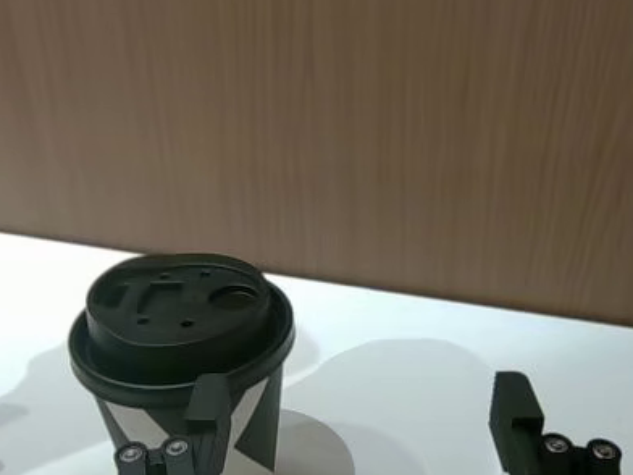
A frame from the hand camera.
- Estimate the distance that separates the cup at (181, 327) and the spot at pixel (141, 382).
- 2.4 cm
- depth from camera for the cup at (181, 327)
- 23.4 cm
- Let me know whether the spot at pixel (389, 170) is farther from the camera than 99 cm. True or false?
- false
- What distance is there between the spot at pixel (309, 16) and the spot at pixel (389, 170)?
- 10.9 cm
